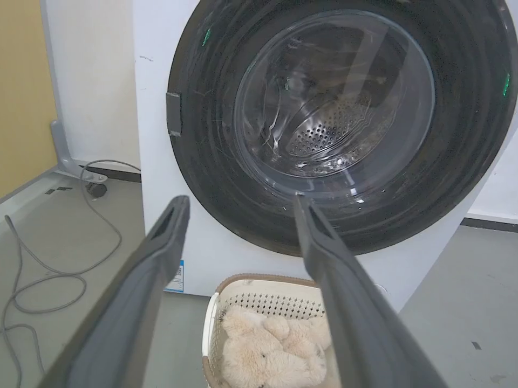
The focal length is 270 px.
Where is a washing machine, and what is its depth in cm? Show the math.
Location: (346, 103)
Endpoints: (141, 155), (499, 155)
Apparent size = 499 - 141 = 358 px
Physical size ≈ 55.9 cm
Depth = focal length · physical size / apparent size = 270 · 55.9 / 358 = 42.2 cm
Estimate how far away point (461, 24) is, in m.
0.304
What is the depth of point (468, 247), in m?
0.972
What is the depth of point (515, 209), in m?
1.050
